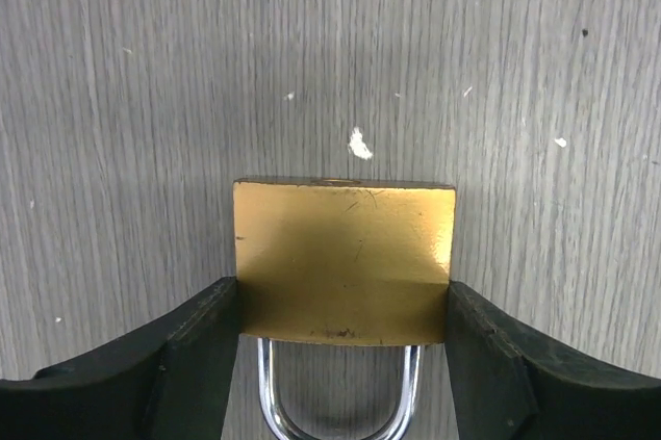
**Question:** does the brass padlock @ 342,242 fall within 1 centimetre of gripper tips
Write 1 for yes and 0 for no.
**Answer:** 0

